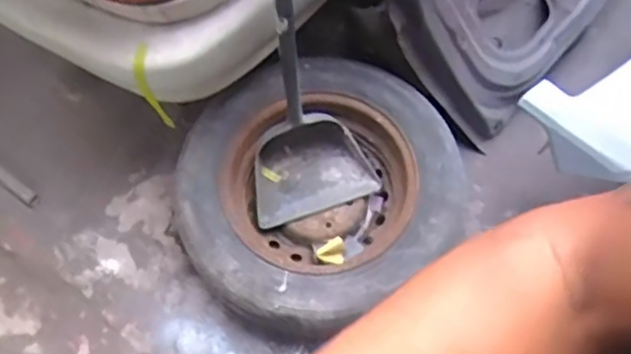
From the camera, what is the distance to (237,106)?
1.349m

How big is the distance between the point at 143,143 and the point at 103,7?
0.530 m

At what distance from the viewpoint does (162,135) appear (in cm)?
151.7

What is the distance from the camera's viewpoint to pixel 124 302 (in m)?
1.423

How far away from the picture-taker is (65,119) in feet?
5.070

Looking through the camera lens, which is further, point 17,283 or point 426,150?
point 17,283

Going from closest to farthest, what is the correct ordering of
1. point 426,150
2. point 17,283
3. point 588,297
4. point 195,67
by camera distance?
1. point 588,297
2. point 195,67
3. point 426,150
4. point 17,283

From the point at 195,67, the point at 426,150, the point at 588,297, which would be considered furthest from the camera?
the point at 426,150

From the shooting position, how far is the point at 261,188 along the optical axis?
138.8cm

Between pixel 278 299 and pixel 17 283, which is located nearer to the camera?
pixel 278 299

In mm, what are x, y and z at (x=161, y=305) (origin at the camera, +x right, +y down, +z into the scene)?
(-331, 275, 1422)

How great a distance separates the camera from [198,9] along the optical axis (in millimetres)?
1022

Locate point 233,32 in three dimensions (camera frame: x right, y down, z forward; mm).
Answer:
(-133, -235, 1078)

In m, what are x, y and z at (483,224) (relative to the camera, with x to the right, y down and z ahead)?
(0.374, 0.106, 1.477)

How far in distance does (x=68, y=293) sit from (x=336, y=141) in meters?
0.666

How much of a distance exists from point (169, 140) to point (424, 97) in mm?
579

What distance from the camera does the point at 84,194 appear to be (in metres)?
1.515

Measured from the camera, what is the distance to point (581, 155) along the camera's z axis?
3.889 ft

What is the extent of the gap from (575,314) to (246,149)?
3.575 feet

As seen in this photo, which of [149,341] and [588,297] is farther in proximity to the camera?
[149,341]

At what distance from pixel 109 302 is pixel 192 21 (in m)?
0.686

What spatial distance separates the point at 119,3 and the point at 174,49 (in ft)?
0.376

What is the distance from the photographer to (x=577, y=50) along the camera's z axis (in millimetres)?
1549
